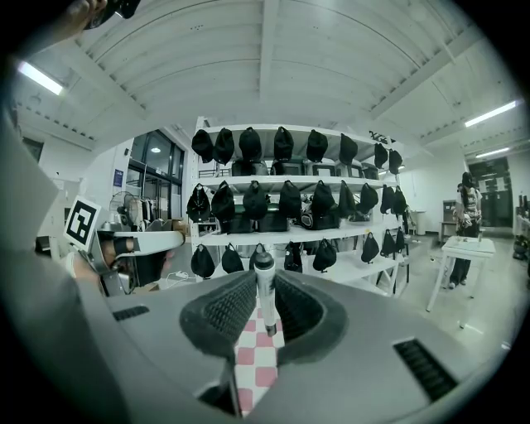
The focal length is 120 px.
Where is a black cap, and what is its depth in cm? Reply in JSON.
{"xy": [249, 139], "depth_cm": 75.4}
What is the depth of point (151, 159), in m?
3.708
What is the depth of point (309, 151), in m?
0.846
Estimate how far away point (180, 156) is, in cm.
546.2
